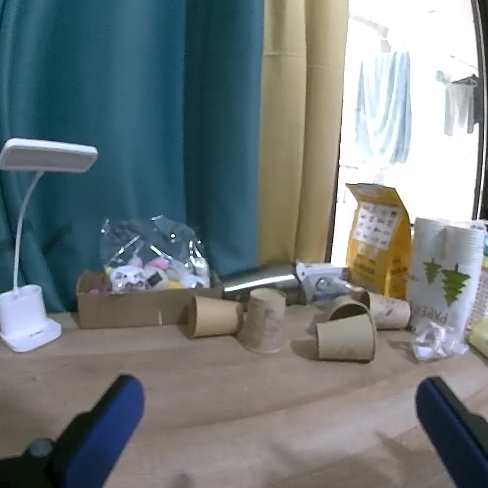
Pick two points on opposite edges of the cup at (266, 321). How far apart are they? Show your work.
Real size ≈ 5.8 cm
Endpoints: (245, 316), (282, 325)
Apparent size = √((282 − 245)² + (325 − 316)²) = 38 px
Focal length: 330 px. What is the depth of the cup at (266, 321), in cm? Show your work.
Depth = focal length × real size / apparent size = 330 × 5.8 / 38 = 50.4 cm
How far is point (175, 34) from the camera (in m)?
0.481
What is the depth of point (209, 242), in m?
0.630
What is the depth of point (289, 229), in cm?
67.2
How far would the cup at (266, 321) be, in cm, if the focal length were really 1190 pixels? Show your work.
Depth = focal length × real size / apparent size = 1190 × 5.8 / 38 = 181.6 cm
